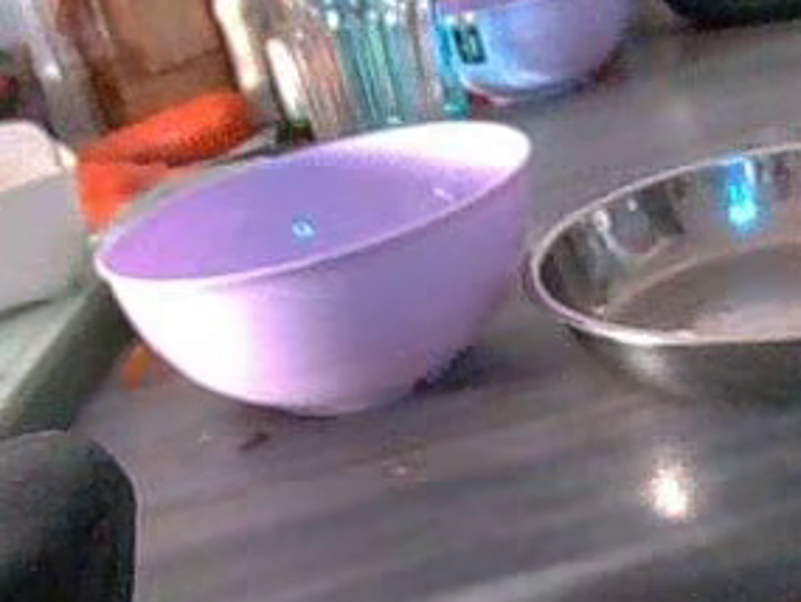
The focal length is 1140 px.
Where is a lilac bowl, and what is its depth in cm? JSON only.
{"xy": [318, 279], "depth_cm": 30.3}
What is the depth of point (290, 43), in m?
0.525
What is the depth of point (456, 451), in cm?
32.1
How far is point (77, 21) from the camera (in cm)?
78.6
